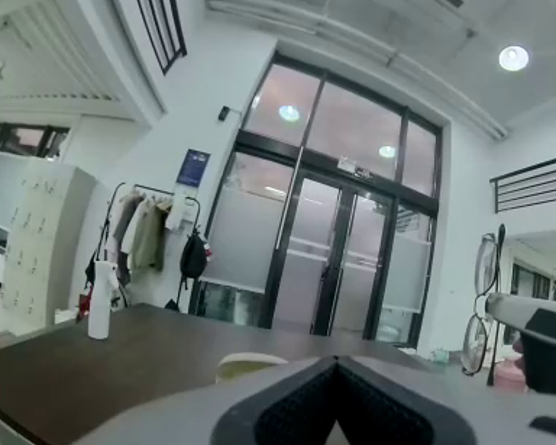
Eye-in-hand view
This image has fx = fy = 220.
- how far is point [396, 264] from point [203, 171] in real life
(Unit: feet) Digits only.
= 9.4
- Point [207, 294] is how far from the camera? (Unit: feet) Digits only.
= 8.9
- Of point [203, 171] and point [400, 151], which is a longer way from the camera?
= point [400, 151]
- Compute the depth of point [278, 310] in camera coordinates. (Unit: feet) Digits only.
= 8.8
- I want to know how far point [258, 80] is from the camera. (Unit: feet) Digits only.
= 9.8
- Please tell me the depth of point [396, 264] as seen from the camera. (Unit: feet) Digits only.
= 9.3
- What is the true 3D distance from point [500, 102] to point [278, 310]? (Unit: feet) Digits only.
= 17.6
